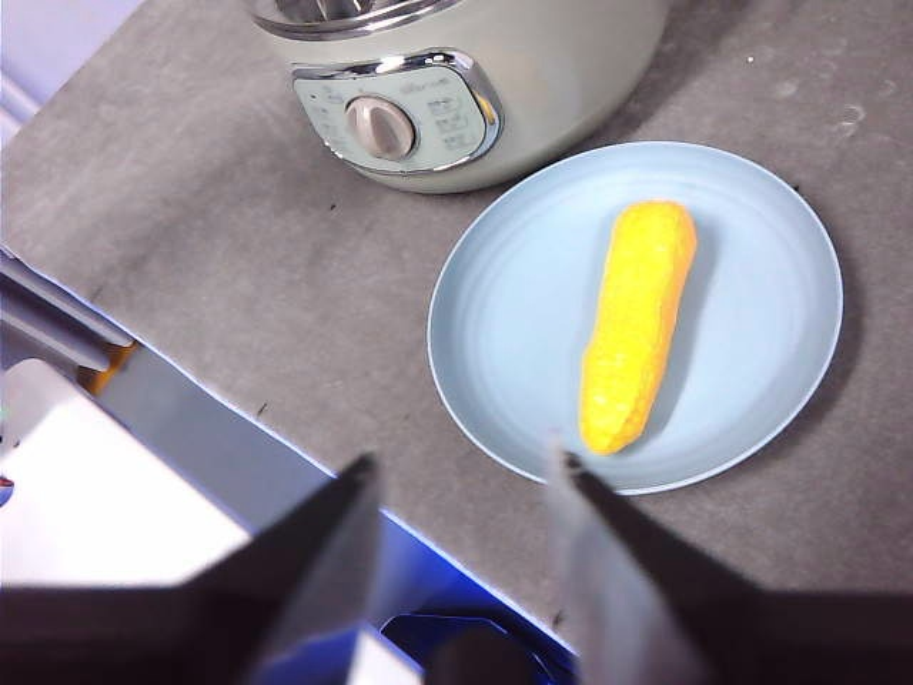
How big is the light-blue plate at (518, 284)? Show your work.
Real size ~ 19.8 cm
Opposite edges: (430, 318), (840, 318)
Size in pixels = 840 - 430 = 410 px
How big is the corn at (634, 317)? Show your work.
Real size ~ 12.6 cm
Opposite edges: (601, 452), (663, 202)
Size in pixels = sqrt((663 - 601)**2 + (452 - 202)**2) = 258 px
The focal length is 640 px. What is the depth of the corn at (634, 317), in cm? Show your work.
Distance = focal length * real size / size in pixels = 640 * 12.6 / 258 = 31.3 cm
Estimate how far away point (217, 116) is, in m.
0.579
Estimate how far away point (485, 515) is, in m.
0.315
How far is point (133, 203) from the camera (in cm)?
56.0
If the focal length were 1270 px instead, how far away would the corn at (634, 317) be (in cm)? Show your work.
Distance = focal length * real size / size in pixels = 1270 * 12.6 / 258 = 62.0 cm
